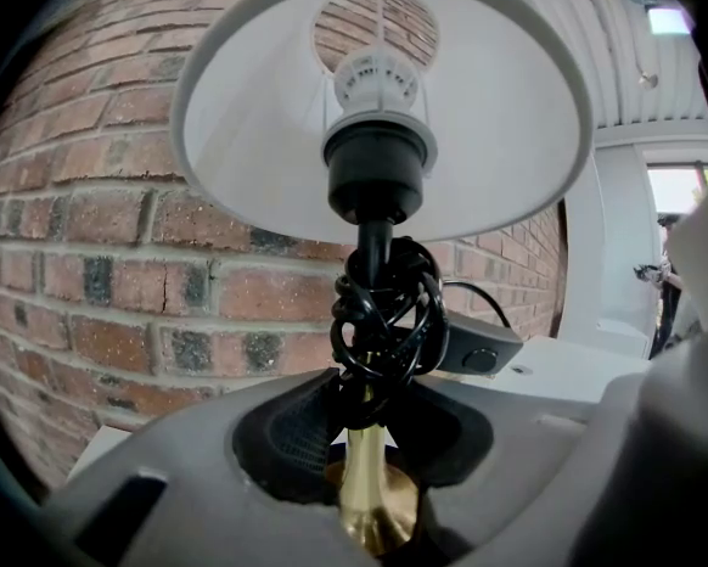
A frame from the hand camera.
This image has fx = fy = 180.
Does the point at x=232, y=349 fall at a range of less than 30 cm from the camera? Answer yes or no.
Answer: Yes
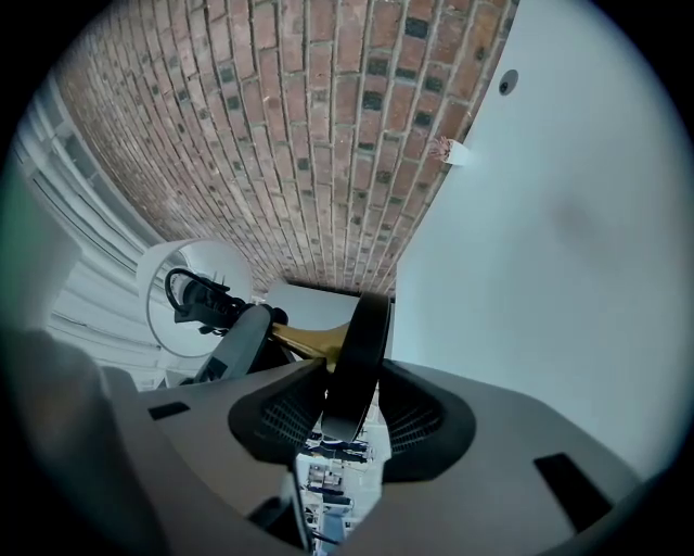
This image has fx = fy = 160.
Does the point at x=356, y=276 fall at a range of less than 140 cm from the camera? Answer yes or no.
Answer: Yes
